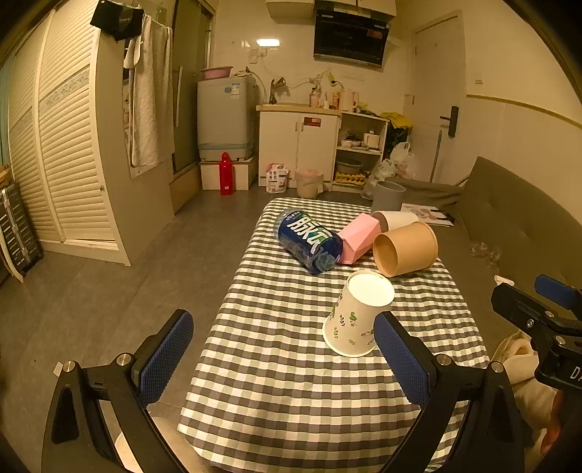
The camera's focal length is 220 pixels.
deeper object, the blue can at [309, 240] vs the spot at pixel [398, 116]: the spot at pixel [398, 116]
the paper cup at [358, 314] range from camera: 20.0 cm
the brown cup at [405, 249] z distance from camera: 30.2 cm
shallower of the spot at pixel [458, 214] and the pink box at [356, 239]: the pink box at [356, 239]
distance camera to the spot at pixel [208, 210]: 165.2 cm
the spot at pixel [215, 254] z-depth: 120.4 cm
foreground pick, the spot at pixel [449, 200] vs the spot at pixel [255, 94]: the spot at pixel [449, 200]
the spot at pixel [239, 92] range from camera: 150.6 cm
